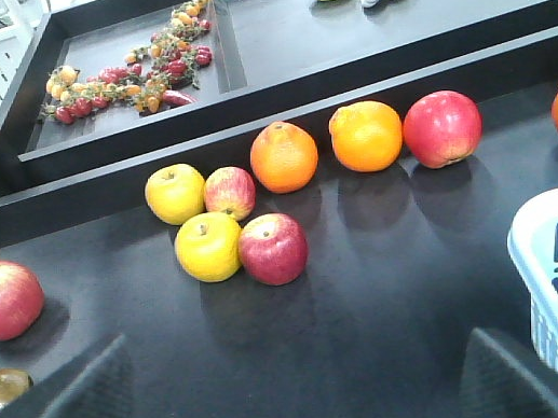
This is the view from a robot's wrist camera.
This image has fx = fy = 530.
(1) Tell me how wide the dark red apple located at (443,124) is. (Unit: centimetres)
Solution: about 9.2 centimeters
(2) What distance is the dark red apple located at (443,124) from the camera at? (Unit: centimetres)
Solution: about 63.7 centimeters
